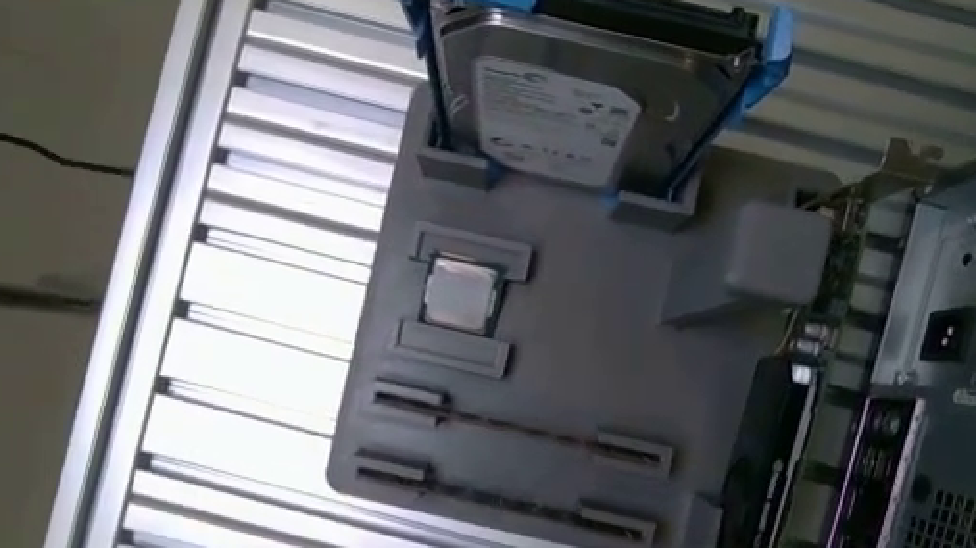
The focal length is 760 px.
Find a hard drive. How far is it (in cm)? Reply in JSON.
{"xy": [581, 81], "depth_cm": 25.3}
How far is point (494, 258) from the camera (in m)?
0.362
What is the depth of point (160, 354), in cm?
37.9
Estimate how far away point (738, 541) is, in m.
0.312
